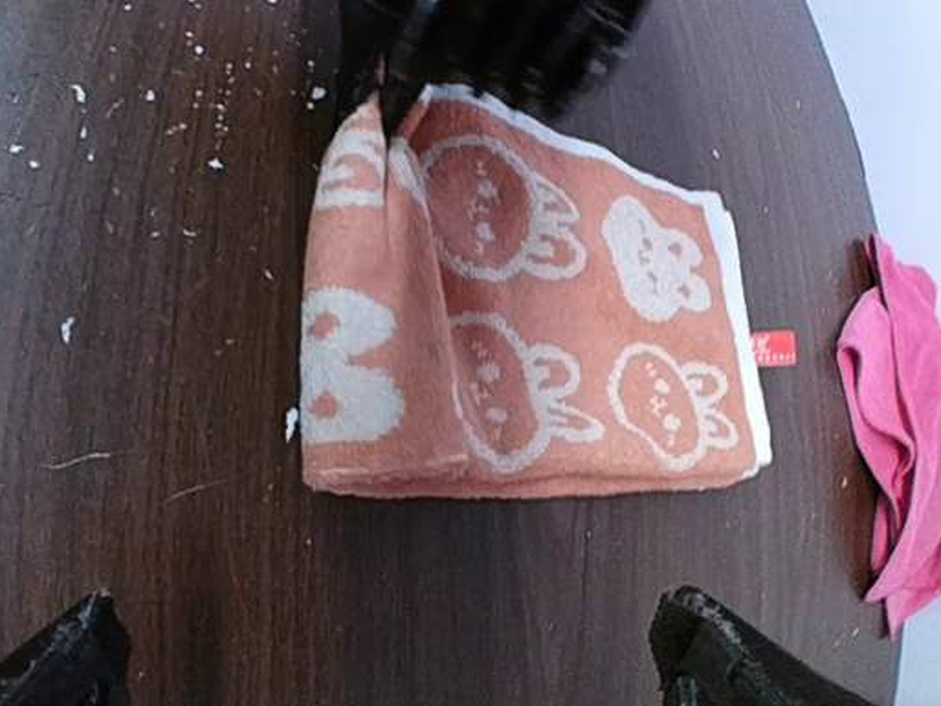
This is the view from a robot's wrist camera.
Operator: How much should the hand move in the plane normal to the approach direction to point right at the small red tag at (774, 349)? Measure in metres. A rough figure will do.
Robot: Right: 0.20 m; down: 0.05 m
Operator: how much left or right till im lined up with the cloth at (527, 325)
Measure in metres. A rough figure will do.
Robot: Right: 0.04 m
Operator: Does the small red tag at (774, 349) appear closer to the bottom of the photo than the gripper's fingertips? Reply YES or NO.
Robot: NO
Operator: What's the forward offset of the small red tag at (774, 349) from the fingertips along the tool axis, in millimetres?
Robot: Approximately 187 mm
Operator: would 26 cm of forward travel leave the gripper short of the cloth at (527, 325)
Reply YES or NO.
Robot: NO
